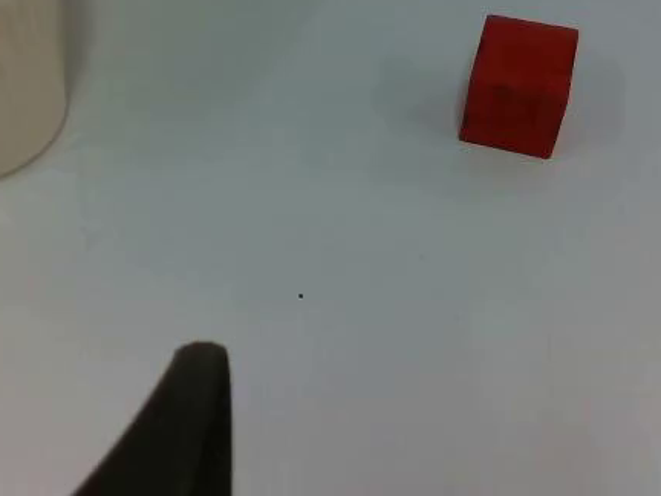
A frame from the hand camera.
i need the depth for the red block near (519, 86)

about 46.2 centimeters

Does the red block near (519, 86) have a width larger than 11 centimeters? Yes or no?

no

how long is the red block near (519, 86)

about 6.8 centimeters

